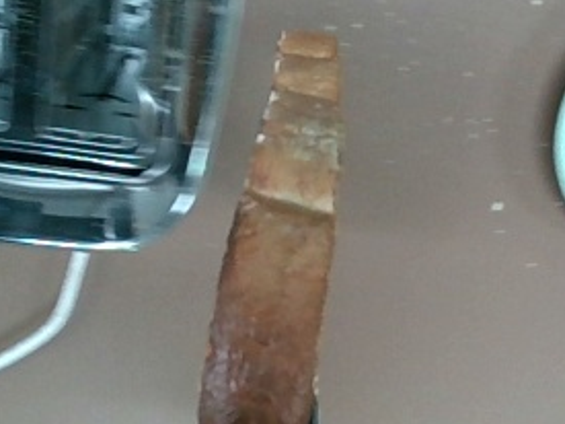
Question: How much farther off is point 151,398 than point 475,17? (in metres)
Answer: Approximately 0.118 m.

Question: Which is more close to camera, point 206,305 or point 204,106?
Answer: Point 204,106.

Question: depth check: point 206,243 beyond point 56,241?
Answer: Yes.

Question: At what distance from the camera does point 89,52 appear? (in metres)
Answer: Approximately 0.313 m.

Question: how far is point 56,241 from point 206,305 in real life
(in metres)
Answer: Approximately 0.248 m.

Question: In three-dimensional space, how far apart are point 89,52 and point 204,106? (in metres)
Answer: Approximately 0.050 m.

